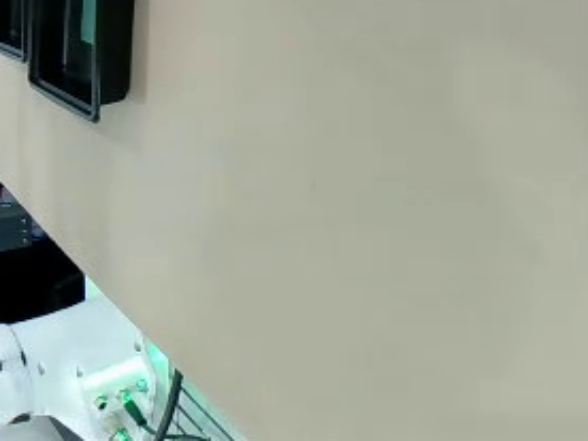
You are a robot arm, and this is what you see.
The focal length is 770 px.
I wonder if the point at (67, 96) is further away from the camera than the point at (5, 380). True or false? false
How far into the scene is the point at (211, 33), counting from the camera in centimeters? 42.4 cm
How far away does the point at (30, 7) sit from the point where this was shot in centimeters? 59.7 cm
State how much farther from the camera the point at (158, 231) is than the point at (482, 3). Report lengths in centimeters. 24.2 cm
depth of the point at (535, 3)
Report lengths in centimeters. 25.3 cm
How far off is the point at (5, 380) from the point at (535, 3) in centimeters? 72.2 cm
